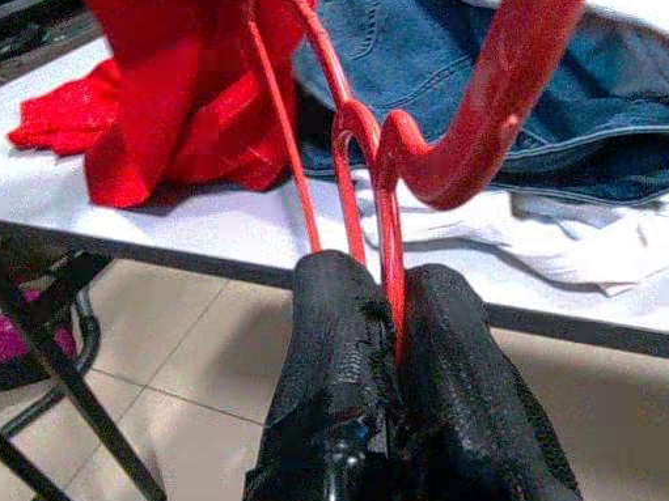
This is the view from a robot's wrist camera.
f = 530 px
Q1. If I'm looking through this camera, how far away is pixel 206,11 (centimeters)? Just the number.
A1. 25.9

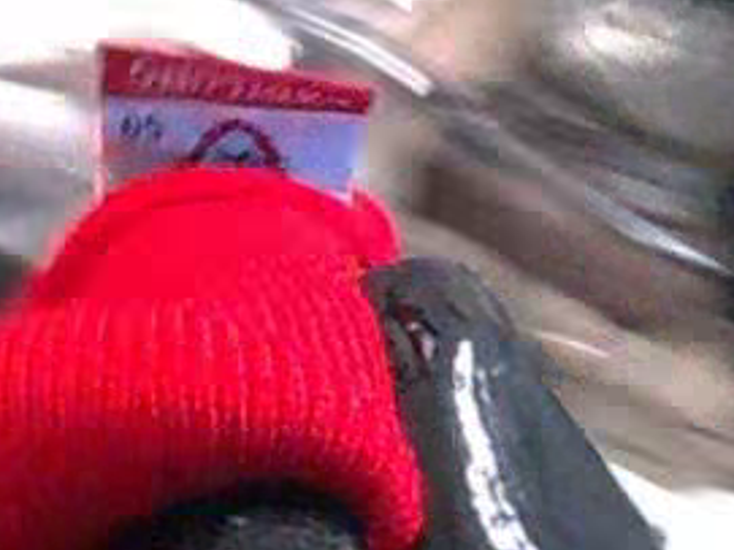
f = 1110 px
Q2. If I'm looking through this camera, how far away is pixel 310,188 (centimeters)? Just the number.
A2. 10.3

